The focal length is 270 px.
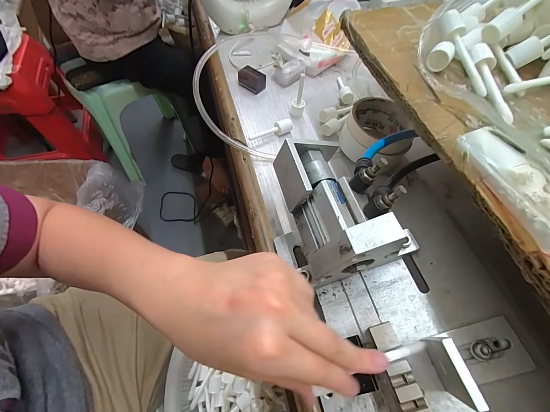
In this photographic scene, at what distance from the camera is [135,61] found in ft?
2.553

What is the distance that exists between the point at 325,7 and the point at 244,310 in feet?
1.643

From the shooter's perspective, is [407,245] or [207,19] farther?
[207,19]

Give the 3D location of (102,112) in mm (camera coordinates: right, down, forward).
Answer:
(-582, -315, 906)

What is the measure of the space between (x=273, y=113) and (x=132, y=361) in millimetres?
391

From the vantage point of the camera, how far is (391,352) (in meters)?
0.186

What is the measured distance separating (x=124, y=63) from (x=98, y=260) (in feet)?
2.601

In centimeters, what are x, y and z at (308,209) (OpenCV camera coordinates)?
(2.9, 0.3, 23.6)

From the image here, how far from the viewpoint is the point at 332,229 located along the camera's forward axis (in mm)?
206

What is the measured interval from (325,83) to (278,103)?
0.324 feet

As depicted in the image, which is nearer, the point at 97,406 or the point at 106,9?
the point at 97,406

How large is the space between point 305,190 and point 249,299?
0.107 m

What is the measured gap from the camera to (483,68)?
222mm

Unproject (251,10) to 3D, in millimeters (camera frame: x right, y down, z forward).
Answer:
(-43, -354, 487)

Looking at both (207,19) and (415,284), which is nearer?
(415,284)

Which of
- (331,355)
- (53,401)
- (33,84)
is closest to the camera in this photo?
(331,355)

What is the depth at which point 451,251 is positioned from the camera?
23.6 centimetres

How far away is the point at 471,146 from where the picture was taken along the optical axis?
0.587 feet

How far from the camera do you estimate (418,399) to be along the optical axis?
0.567ft

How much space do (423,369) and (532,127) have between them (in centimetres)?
19.9

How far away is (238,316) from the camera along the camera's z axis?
0.472 feet

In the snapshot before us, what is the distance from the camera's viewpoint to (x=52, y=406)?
25.8 cm

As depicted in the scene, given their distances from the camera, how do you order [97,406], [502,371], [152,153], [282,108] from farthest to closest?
[152,153]
[282,108]
[97,406]
[502,371]
